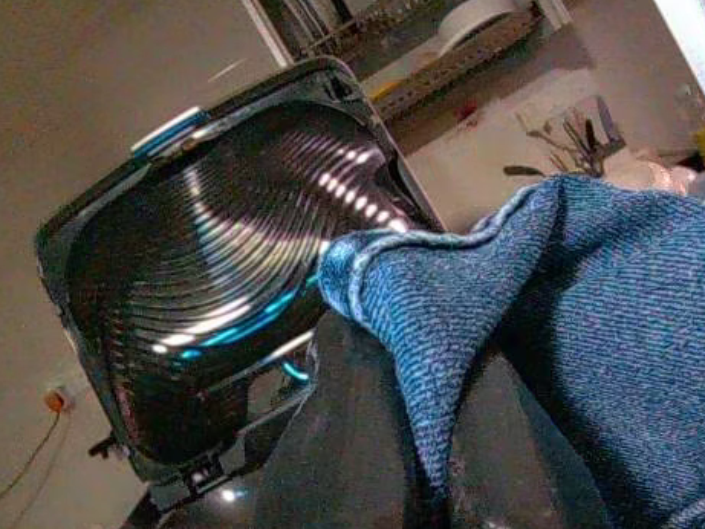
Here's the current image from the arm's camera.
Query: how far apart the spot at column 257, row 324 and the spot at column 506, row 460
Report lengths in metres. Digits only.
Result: 0.645
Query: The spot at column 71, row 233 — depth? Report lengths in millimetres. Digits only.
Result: 705
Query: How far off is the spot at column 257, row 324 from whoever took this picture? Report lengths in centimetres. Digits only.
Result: 69.4
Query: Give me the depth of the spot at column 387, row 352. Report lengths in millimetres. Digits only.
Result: 76
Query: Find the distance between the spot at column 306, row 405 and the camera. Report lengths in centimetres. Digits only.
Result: 7.1
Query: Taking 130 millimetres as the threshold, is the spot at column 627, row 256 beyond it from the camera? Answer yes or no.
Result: no
